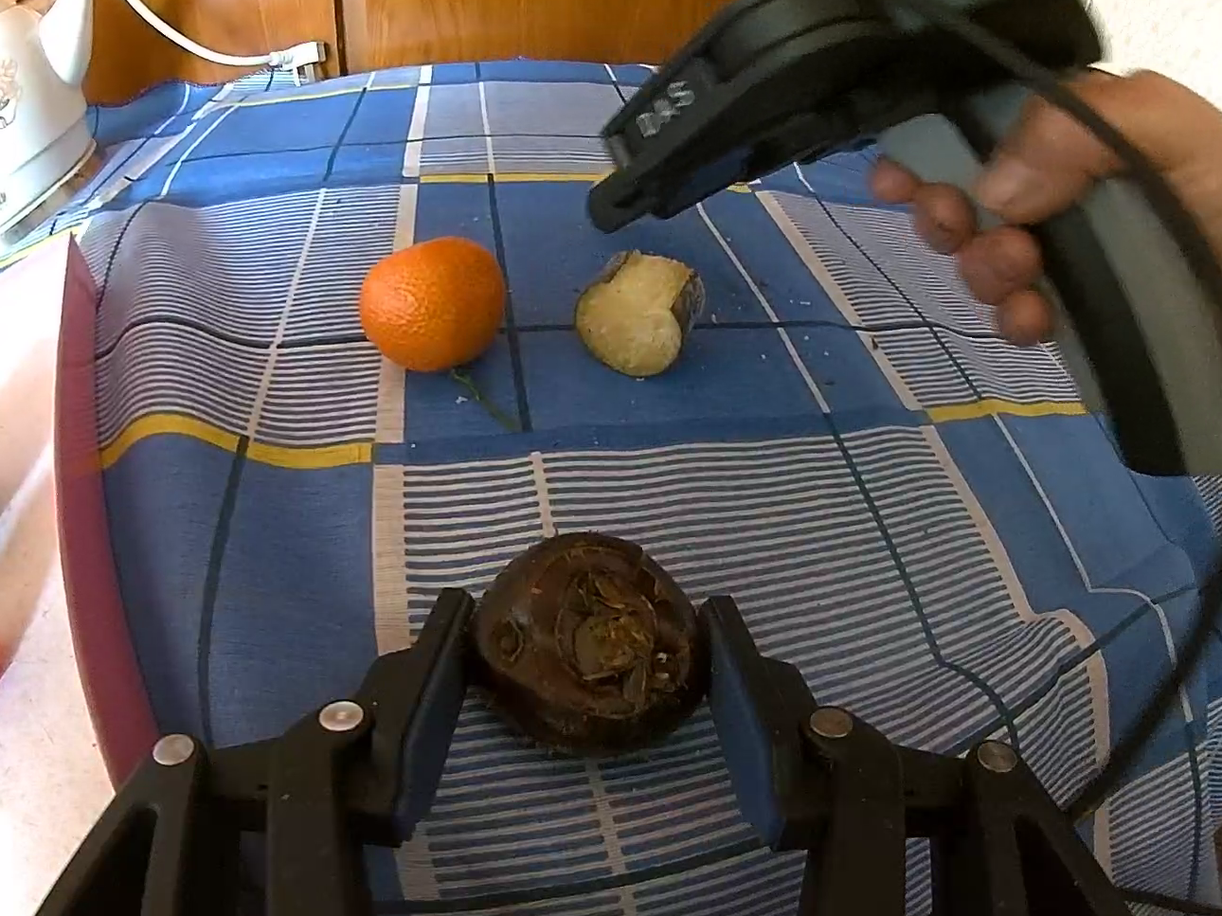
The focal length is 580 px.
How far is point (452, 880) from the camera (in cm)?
8.4
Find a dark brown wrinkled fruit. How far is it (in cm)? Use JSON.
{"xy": [591, 652], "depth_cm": 9.8}
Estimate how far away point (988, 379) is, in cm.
20.0
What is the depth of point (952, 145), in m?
0.10
